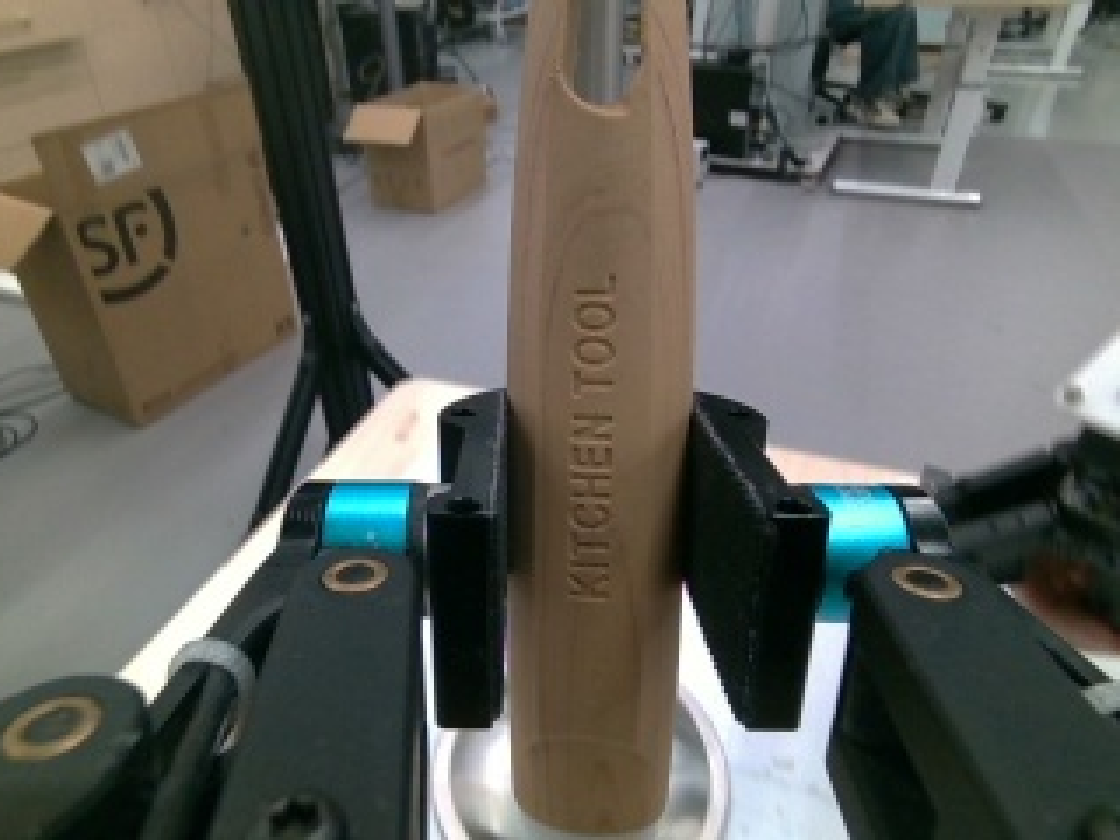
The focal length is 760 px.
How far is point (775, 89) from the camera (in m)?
3.058
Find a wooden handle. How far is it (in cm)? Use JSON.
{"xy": [607, 201], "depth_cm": 8.2}
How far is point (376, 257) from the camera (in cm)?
241.0
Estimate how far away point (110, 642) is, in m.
1.223
